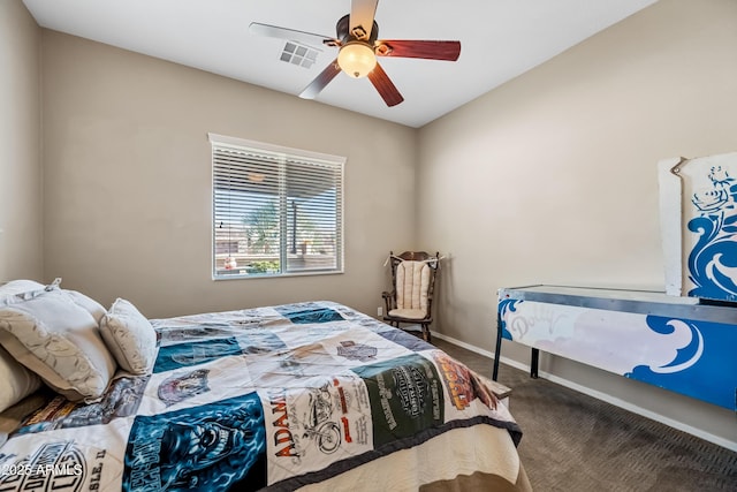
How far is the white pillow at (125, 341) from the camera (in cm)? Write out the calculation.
Edge pixels: (111, 305), (152, 372)
True span ≈ 34.1 cm
Span in the image = sqrt((152 - 111)^2 + (372 - 305)^2) = 79 px
Focal length ≈ 300 px
Depth = focal length * true span / span in the image = 300 * 34.1 / 79 = 129.5 cm
